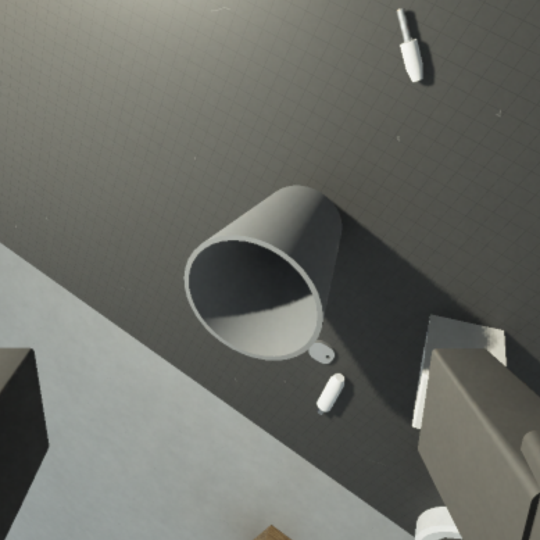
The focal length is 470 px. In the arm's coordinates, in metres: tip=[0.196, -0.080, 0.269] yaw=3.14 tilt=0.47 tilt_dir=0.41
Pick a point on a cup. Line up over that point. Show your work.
Cup: at (261, 281)
Going straight down, the gripper lands at: (403, 93)
Error right in the image ≈ -0.068 m
Error up in the image ≈ -0.128 m
Image right, in the arm's axes = (cos(yaw), sin(yaw)) = (cos(3.14), sin(3.14)) = (-1.000, 0.002)
Image up, in the arm's axes = (-sin(yaw), cos(yaw)) = (-0.002, -1.000)
Move = error right × image right + error up × image up = -0.068 × (-1.000, 0.002) + (-0.128) × (-0.002, -1.000) = (0.068, 0.128) m
New position = tip + move = (0.196, -0.080) + (0.068, 0.128) = (0.264, 0.048) m
Length of the move = √(0.068² + 0.128²) = 0.145 m
Lined up before the move (within 0.02 m)? 0.145 ≥ 0.02, so no
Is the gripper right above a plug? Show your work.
Plug: at (410, 49)
Going straight down, the gripper lands at: (403, 93)
Error right in the image ≈ 0.001 m
Error up in the image ≈ 0.026 m
Image right, in the arm's axes = (cos(yaw), sin(yaw)) = (cos(3.14), sin(3.14)) = (-1.000, 0.002)
Image up, in the arm's axes = (-sin(yaw), cos(yaw)) = (-0.002, -1.000)
Move = error right × image right + error up × image up = 0.001 × (-1.000, 0.002) + 0.026 × (-0.002, -1.000) = (-0.001, -0.026) m
New position = tip + move = (0.196, -0.080) + (-0.001, -0.026) = (0.195, -0.106) m
Length of the move = √((-0.001)² + (-0.026)²) = 0.026 m
Lined up (within 0.02 m)? 0.026 ≥ 0.02, so no
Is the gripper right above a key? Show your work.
Key: at (322, 351)
Going straight down, the gripper lands at: (403, 93)
Error right in the image ≈ -0.028 m
Error up in the image ≈ -0.213 m
Image right, in the arm's axes = (cos(yaw), sin(yaw)) = (cos(3.14), sin(3.14)) = (-1.000, 0.002)
Image up, in the arm's axes = (-sin(yaw), cos(yaw)) = (-0.002, -1.000)
Move = error right × image right + error up × image up = -0.028 × (-1.000, 0.002) + (-0.213) × (-0.002, -1.000) = (0.028, 0.213) m
New position = tip + move = (0.196, -0.080) + (0.028, 0.213) = (0.224, 0.133) m
Length of the move = √(0.028² + 0.213²) = 0.215 m
Lined up (within 0.02 m)? 0.215 ≥ 0.02, so no
